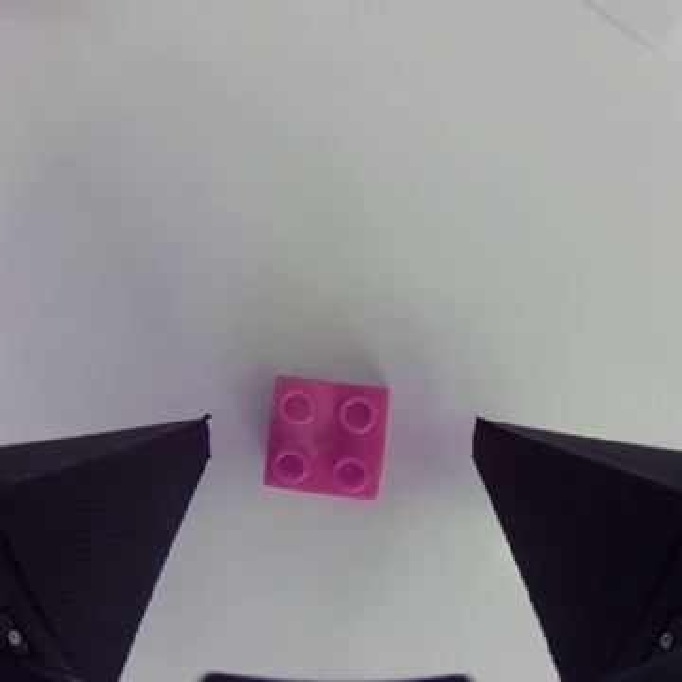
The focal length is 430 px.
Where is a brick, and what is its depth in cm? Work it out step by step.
Position in the image: (328, 436)
Edges: (267, 429), (383, 445)
Size in the image = sqrt((383 - 267)**2 + (445 - 429)**2) = 117 px
True size ~ 3.2 cm
Distance = focal length * true size / size in the image = 430 * 3.2 / 117 = 11.8 cm
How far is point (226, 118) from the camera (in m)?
0.15
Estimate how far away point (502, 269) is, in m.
0.14
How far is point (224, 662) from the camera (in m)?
0.12
